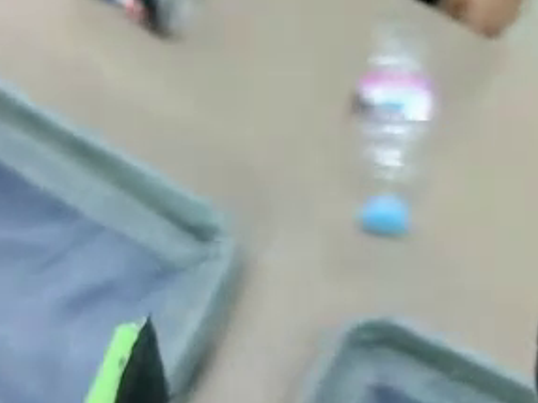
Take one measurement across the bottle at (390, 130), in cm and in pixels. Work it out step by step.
Real span ≈ 5.2 cm
Edge pixels: (359, 125), (424, 136)
Apparent span = √((424 − 359)² + (136 − 125)²) = 66 px
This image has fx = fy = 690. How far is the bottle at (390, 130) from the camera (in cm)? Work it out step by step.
Depth = focal length × real span / apparent span = 690 × 5.2 / 66 = 54.4 cm
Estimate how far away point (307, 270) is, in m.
0.494
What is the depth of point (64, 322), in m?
0.458
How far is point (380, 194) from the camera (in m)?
0.522
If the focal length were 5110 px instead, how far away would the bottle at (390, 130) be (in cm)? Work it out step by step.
Depth = focal length × real span / apparent span = 5110 × 5.2 / 66 = 402.6 cm
